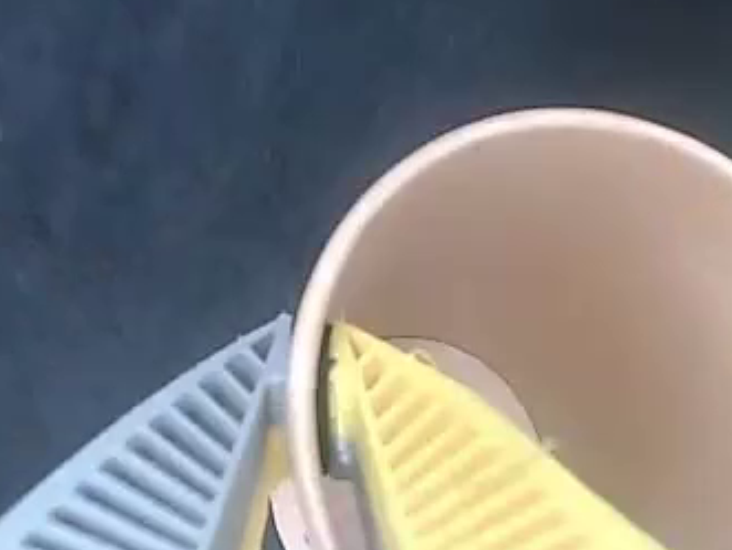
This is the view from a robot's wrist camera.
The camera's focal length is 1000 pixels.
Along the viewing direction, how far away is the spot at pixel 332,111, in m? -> Somewhere near 0.204 m.
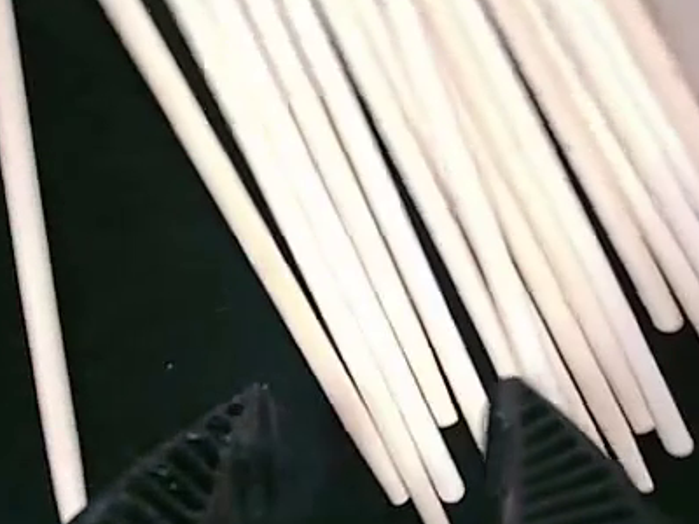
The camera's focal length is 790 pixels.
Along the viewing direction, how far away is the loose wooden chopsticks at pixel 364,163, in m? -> Somewhere near 0.147 m.
